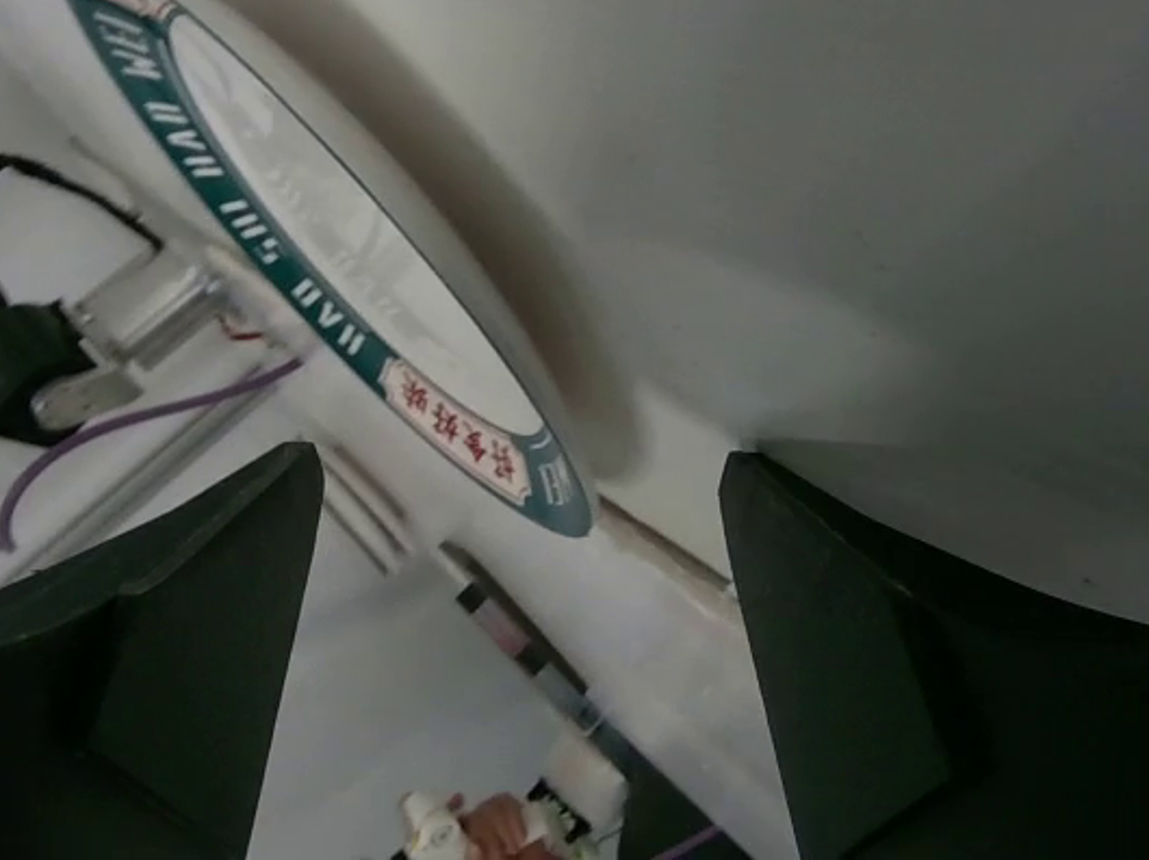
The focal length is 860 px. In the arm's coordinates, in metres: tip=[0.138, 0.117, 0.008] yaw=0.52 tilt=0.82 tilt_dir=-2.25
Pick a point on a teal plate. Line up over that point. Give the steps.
Teal plate: pixel (324, 274)
Spot straight below the gripper: (566, 424)
Offset right in the picture ~ -0.115 m
Offset up in the picture ~ -0.097 m (measured parallel to the ground, though from here the point appears above the landing spot)
Picture right, in the arm's axes = (cos(yaw), sin(yaw)) = (cos(0.52), sin(0.52)) = (0.868, 0.497)
Picture up, in the arm's axes = (-sin(yaw), cos(yaw)) = (-0.497, 0.868)
Move = offset right * picture right + offset up * picture up = -0.115 * (0.868, 0.497) + (-0.097) * (-0.497, 0.868) = (-0.052, -0.141) m
Goal = tip + move = (0.138, 0.117) + (-0.052, -0.141) = (0.086, -0.024) m
Length of the move = sqrt((-0.052)**2 + (-0.141)**2) = 0.150 m
Lined up before moving (within 0.02 m)? 0.150 >= 0.02, so no
